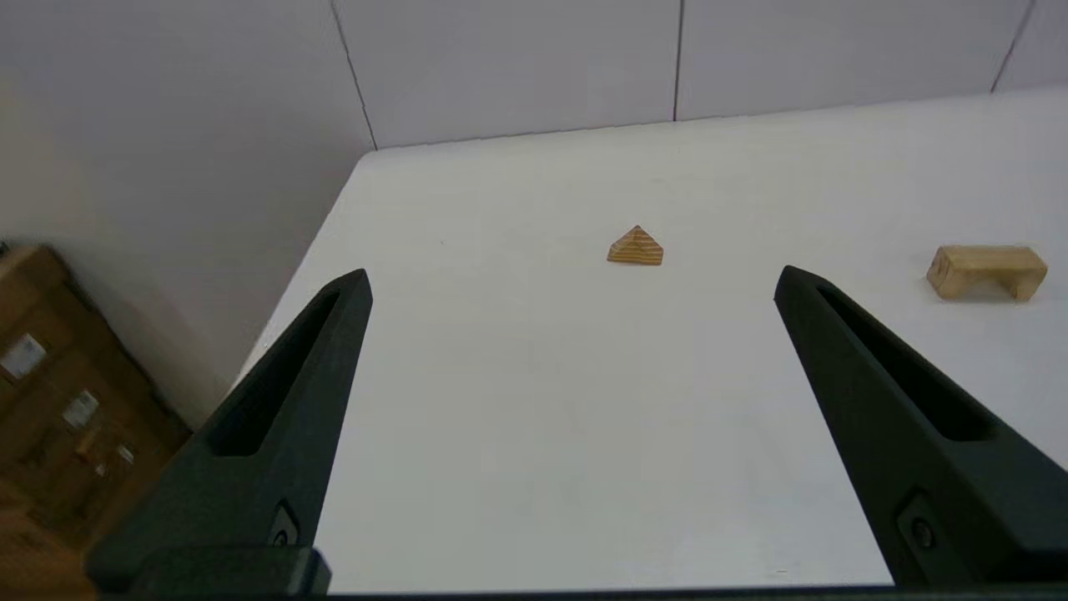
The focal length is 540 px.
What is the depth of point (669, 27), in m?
0.620
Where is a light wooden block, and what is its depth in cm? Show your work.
Position in the image: (636, 249)
Endpoints: (615, 242), (660, 246)
Apparent size = √((660 - 615)² + (246 - 242)²) = 45 px
True size ≈ 4.0 cm
Distance = focal length · true size / apparent size = 540 · 4.0 / 45 = 48.0 cm
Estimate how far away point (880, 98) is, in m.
0.677
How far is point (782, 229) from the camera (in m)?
0.495
